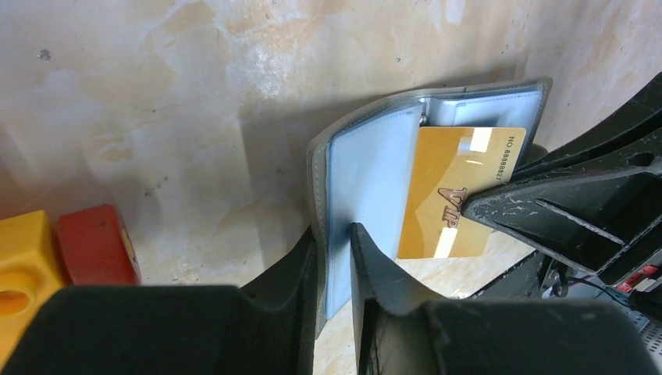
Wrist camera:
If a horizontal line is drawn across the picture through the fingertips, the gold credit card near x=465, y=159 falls above it.
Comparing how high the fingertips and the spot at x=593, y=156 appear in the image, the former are lower.
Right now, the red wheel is 8.8 cm from the gripper tips.
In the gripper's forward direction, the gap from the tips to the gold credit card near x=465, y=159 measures 3.7 cm.
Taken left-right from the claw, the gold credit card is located 6.4 cm to the right.
